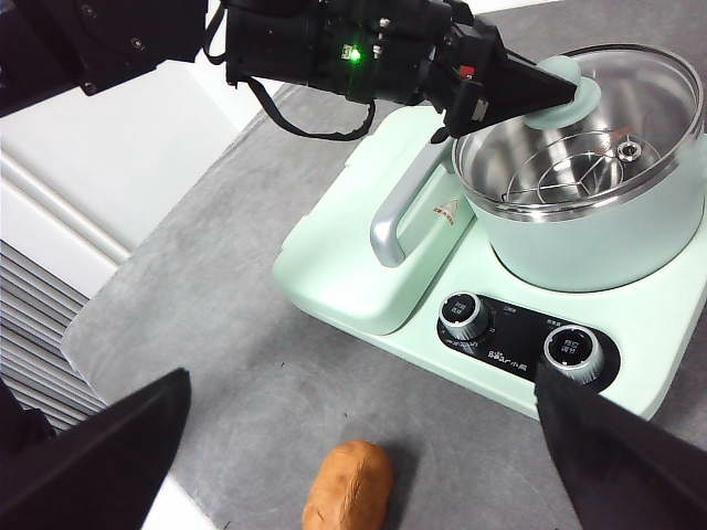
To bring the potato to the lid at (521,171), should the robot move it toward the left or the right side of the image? right
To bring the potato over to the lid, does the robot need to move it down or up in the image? up
